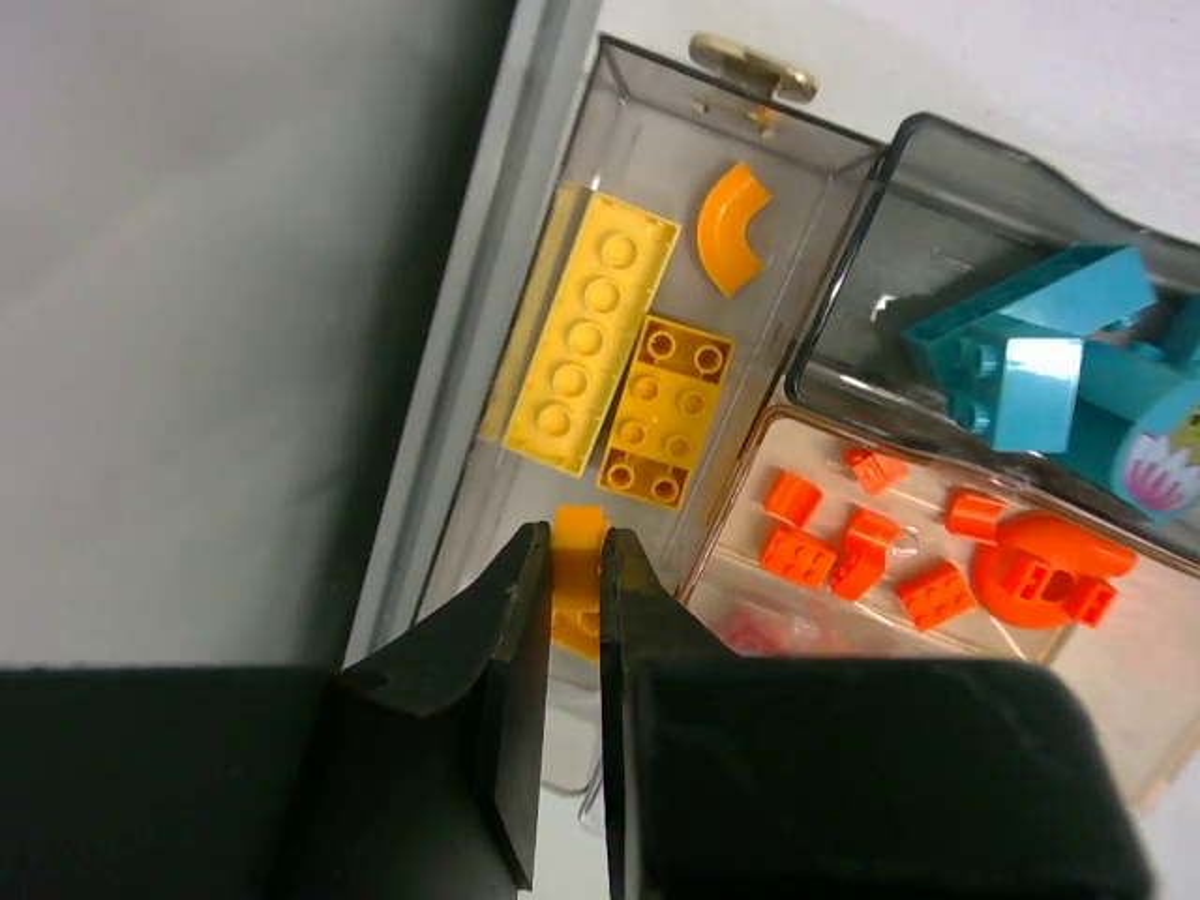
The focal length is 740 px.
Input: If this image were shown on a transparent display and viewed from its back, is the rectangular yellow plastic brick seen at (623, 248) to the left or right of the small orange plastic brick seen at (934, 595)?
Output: Right
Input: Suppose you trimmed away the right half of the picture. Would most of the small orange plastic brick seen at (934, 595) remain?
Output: No
